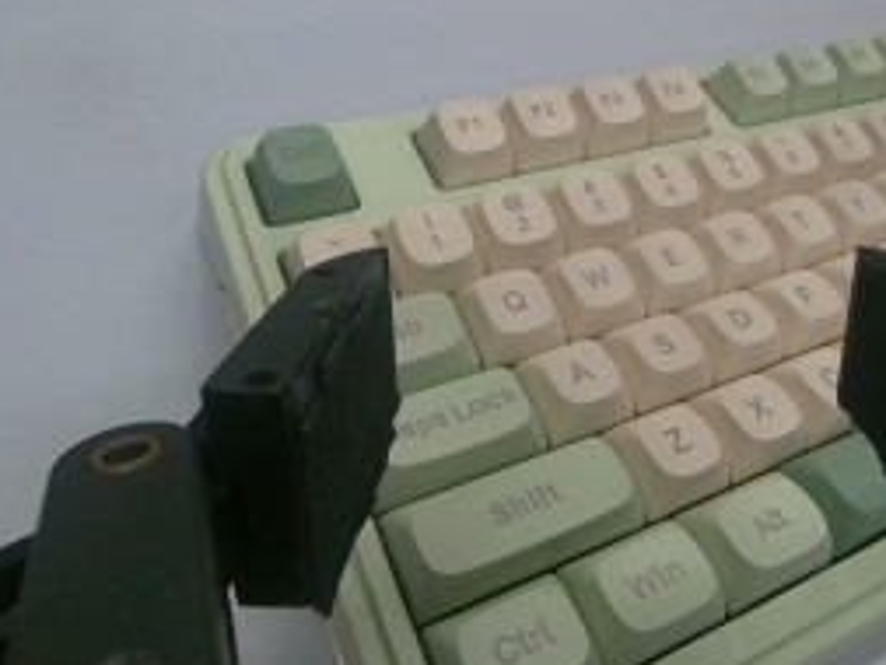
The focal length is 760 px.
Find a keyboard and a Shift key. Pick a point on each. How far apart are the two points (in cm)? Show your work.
Keyboard: pixel (639, 544), depth ≈ 12.1 cm
Shift key: pixel (478, 537), depth ≈ 11.6 cm
Gap across the image ≈ 2.5 cm
Depth gap = 12.1 - 11.6 = 0.5 cm
Total distance = sqrt(gap across the image^2 + depth gap^2) = sqrt(2.5^2 + 0.5^2) = 2.5 cm
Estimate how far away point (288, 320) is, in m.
0.080
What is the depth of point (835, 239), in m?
0.177
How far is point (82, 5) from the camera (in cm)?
24.2
